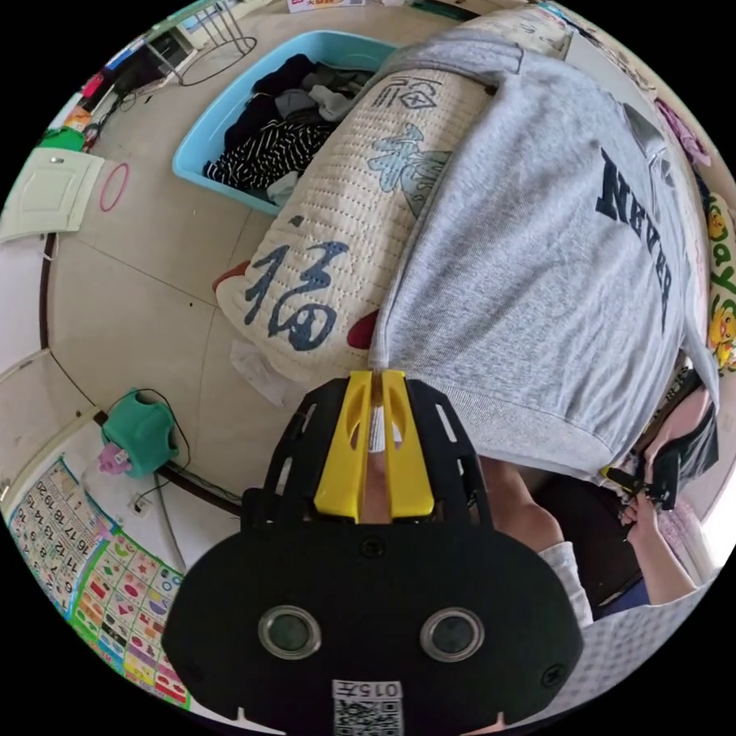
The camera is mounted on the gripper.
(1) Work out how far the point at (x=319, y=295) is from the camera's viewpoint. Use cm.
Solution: 18.0 cm.
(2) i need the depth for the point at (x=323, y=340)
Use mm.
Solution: 193 mm.
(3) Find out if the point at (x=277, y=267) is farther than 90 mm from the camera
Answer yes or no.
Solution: Yes.
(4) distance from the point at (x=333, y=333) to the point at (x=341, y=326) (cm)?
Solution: 1.0 cm.
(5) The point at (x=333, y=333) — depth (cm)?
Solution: 19.0 cm.
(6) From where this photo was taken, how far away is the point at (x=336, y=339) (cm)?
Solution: 19.2 cm.
